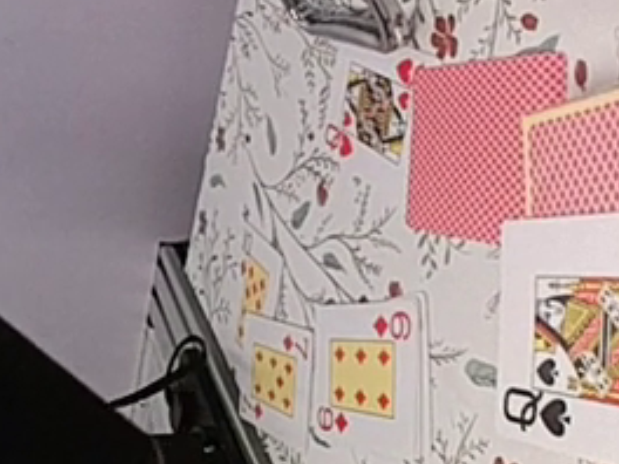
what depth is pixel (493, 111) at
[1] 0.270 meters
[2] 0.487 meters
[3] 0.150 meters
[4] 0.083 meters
1
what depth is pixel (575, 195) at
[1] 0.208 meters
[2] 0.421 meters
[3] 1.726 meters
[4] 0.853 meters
1
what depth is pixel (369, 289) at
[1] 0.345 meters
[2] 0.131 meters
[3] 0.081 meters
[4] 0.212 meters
1
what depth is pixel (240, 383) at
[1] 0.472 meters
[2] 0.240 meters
1
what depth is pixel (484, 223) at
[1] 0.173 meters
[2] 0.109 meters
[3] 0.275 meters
3
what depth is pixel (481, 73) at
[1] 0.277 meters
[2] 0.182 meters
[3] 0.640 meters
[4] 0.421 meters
1
